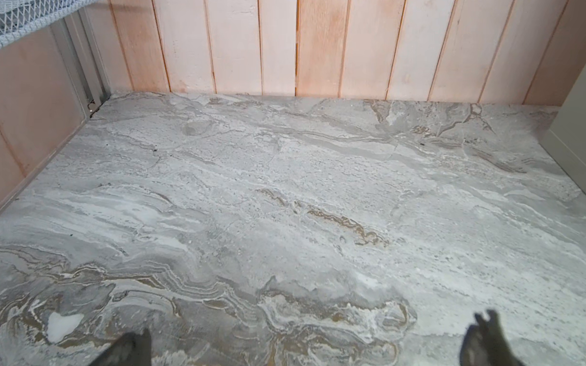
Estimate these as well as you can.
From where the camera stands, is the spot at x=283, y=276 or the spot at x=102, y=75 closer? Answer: The spot at x=283, y=276.
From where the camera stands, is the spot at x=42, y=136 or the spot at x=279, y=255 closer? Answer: The spot at x=279, y=255.
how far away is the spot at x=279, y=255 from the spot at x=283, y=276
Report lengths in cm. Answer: 1.8 centimeters.
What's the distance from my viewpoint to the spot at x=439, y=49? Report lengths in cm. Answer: 43.4 centimeters.
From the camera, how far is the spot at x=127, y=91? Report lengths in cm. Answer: 47.6 centimeters.
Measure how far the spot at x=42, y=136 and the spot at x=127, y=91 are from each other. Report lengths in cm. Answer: 12.6 centimeters.
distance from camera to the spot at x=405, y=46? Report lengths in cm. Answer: 43.2 centimeters.
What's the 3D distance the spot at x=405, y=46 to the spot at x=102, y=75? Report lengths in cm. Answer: 42.6 centimeters.
